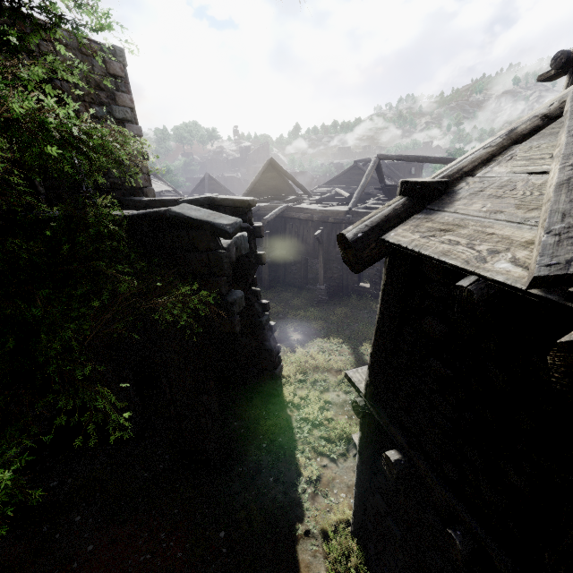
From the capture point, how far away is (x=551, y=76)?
6.61 meters

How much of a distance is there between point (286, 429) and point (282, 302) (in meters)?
10.2

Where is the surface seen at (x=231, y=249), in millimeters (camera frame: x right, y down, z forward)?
(-1106, -746, 5754)

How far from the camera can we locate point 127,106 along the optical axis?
9.62 metres

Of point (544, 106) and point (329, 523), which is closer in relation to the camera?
point (544, 106)

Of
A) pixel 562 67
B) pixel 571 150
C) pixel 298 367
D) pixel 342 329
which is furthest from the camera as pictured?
pixel 342 329

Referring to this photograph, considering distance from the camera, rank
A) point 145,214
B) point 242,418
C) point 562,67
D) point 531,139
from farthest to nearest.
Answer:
point 242,418, point 562,67, point 145,214, point 531,139

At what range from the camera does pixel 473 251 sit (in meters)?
2.22

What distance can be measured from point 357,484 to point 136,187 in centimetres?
1097

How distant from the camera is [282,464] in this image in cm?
791

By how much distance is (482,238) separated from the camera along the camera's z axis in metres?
2.28

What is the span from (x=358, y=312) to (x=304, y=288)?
4626mm

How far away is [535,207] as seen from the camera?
2230 mm

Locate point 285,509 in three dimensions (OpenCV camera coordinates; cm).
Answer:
(-3, 522, 670)

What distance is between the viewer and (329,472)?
770 cm

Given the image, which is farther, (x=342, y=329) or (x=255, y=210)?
(x=255, y=210)

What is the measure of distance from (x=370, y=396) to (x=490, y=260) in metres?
3.22

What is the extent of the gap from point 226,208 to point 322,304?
1119 cm

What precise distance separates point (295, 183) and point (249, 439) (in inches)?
854

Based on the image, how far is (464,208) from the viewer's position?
2756 mm

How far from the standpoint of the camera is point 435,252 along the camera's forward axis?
2.46 metres

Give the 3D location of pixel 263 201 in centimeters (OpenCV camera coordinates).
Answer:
(-188, -698, 2364)

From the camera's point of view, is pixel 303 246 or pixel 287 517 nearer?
pixel 287 517
